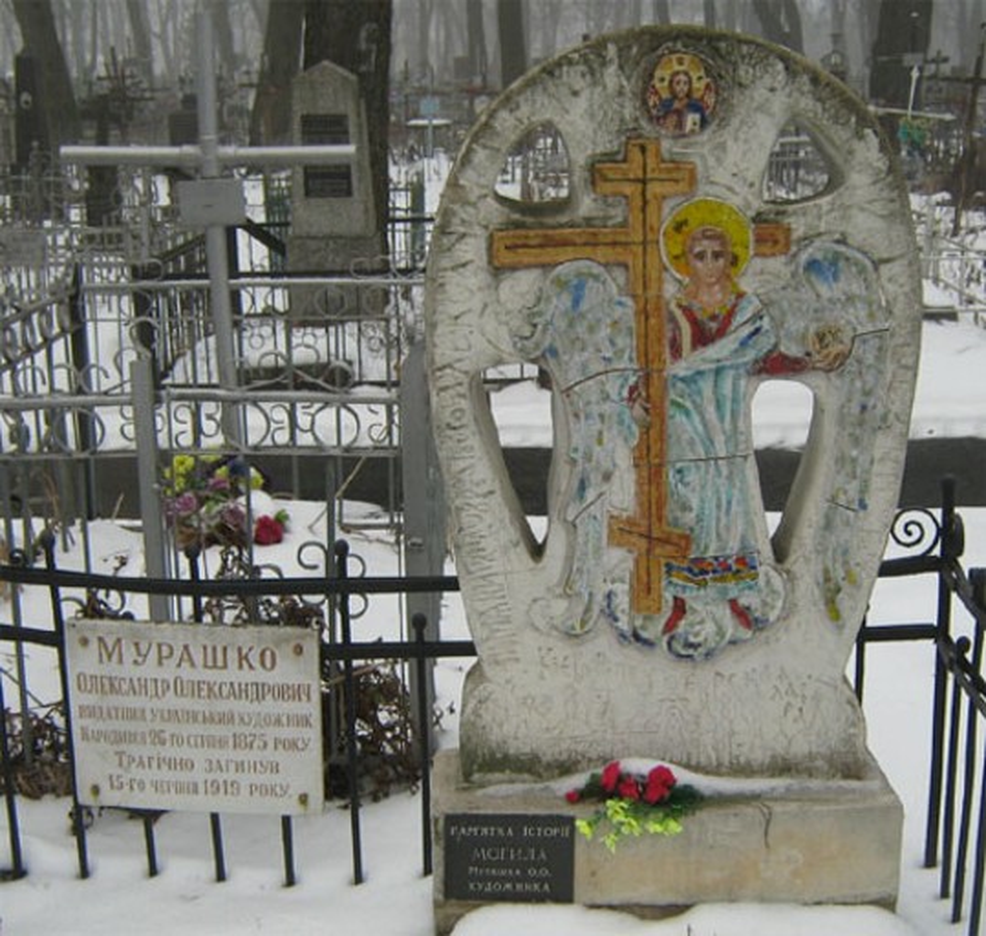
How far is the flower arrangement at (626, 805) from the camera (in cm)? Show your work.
Opposite edges: (576, 828), (703, 795)
Physical size ≈ 30.1 cm
Size in the image = √((703 - 576)² + (828 - 795)²) = 131 px
Focal length ≈ 1420 px
Depth = focal length · physical size / size in the image = 1420 · 30.1 / 131 = 326.3 cm
